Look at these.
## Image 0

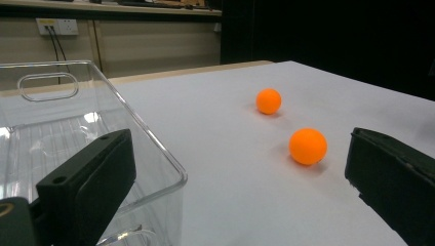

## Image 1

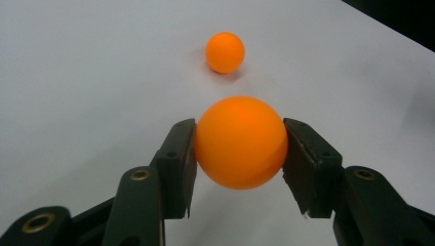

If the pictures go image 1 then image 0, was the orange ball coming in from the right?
No
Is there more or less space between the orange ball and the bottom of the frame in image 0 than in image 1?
Less
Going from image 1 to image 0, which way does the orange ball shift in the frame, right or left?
Right
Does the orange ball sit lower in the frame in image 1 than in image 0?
No
